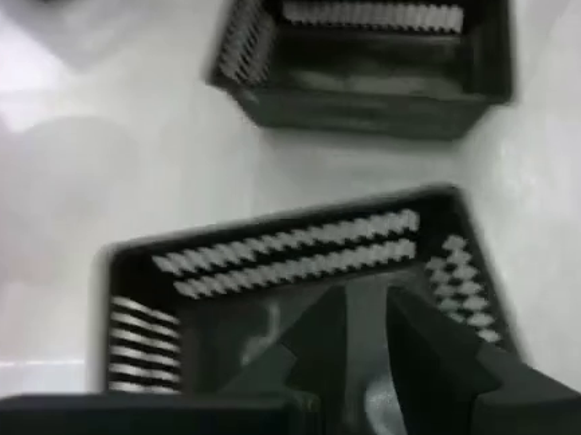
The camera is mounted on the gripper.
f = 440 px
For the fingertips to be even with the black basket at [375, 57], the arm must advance 215 mm.
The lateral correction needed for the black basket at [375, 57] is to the right.
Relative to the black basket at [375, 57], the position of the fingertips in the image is lower.
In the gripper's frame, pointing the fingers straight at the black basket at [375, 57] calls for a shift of 21 mm right and 64 mm up.
